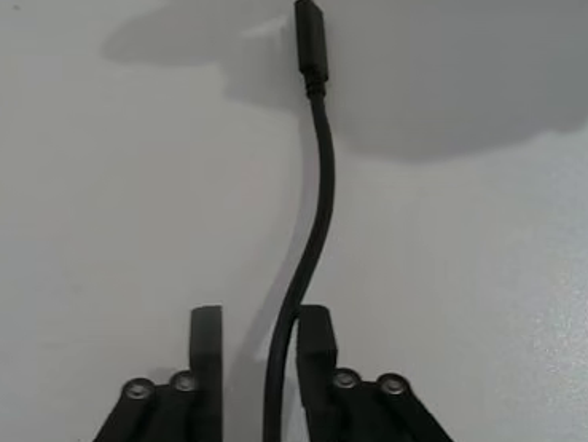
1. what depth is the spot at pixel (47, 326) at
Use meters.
~0.205 meters.
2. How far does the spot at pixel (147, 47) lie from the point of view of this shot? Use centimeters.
~27.0 centimeters.
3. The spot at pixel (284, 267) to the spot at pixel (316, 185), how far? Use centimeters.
~3.6 centimeters.
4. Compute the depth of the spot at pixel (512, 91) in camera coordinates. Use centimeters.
~23.2 centimeters.
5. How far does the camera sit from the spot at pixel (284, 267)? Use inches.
~8.7 inches.
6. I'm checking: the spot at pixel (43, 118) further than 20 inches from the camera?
No.
